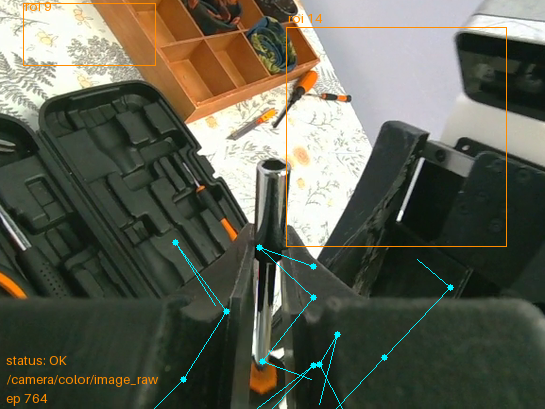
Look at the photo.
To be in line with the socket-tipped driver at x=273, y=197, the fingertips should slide 0.3 cm to the right.
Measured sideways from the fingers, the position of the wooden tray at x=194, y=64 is 11.4 cm to the left.
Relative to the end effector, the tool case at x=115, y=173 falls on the left.
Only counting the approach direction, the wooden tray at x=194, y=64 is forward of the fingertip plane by 39.0 cm.
